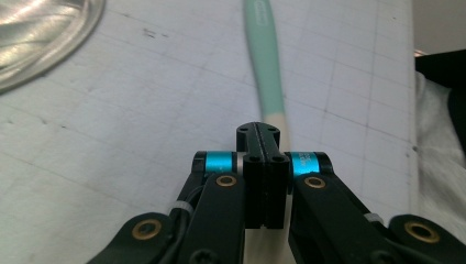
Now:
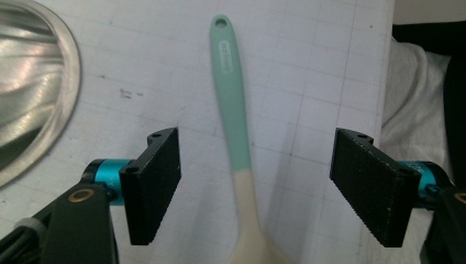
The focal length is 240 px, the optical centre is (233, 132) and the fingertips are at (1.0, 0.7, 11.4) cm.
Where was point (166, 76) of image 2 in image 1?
[195, 25]
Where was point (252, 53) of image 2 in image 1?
[283, 20]
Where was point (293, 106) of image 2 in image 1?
[326, 68]
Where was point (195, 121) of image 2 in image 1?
[222, 67]
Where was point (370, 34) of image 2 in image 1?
[394, 23]
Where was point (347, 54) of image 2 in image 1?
[375, 35]
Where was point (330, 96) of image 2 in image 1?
[362, 65]
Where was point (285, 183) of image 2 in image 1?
[320, 137]
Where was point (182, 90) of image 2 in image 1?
[212, 39]
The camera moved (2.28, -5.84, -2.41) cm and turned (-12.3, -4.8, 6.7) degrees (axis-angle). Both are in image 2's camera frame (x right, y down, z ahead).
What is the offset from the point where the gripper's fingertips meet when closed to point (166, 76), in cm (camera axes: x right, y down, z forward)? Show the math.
Same point in image 1: (195, 25)
Lens distortion: small
With the camera's turn undone = (195, 25) rotated by (12.3, 4.8, -6.7) degrees = (195, -37)
Disparity in y = -37 - 76 = -113 px
Pixels from centre = -37 - 132 = -169 px
Depth = (focal length * move down - pixels from centre * move ahead) / disparity = (240 * (-5.84) - (-169) * (-2.41)) / (-113) = (-1401.6 - 407.29) / (-113) = -1808.89 / (-113) = 16.0 cm
Right of the camera = (x - centre x) * depth / focal length = (166 - 233) * 16.0 / 240 = -4.5 cm
Down from the camera = (y - centre y) * depth / focal length = (76 - 132) * 16.0 / 240 = -3.7 cm
Offset = (right, down, depth) - fingertips = (-4.5, -3.7, 16.0) - (1.0, 0.7, 11.4) = (-5.5, -4.4, 4.6) cm
If I closed now, would that point be between the fingertips? no
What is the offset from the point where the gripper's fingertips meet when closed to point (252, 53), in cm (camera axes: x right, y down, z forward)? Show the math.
Same point in image 1: (283, 20)
Lens distortion: small
With the camera's turn undone = (283, 20) rotated by (12.3, 4.8, -6.7) degrees = (294, -62)
Disparity in y = -62 - 53 = -115 px
Pixels from centre = -62 - 132 = -194 px
Depth = (focal length * move down - pixels from centre * move ahead) / disparity = (240 * (-5.84) - (-194) * (-2.41)) / (-115) = (-1401.6 - 467.54) / (-115) = -1869.14 / (-115) = 16.3 cm
Right of the camera = (x - centre x) * depth / focal length = (252 - 233) * 16.3 / 240 = 1.3 cm
Down from the camera = (y - centre y) * depth / focal length = (53 - 132) * 16.3 / 240 = -5.4 cm
Offset = (right, down, depth) - fingertips = (1.3, -5.4, 16.3) - (1.0, 0.7, 11.4) = (0.3, -6.1, 4.9) cm
If I closed now, would that point be between the fingertips? no
